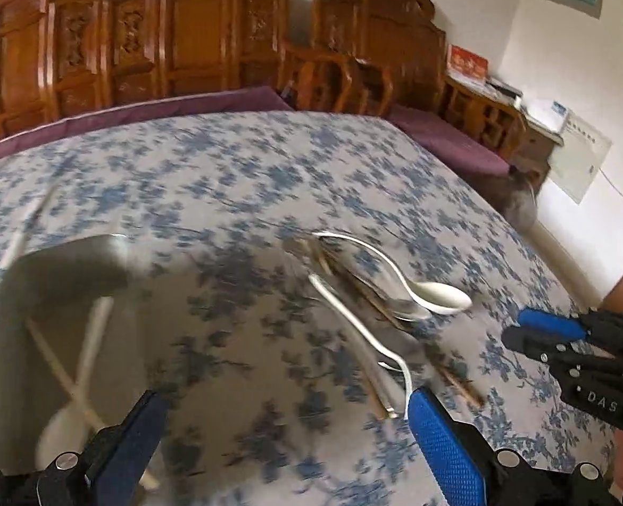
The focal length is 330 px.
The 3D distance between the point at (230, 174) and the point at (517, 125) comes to 122 cm.
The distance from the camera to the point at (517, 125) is 106 cm.
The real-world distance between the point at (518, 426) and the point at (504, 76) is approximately 212 cm.
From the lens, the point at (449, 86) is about 137 cm away.
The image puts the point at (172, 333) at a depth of 23 cm.
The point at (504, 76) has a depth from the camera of 157 cm.
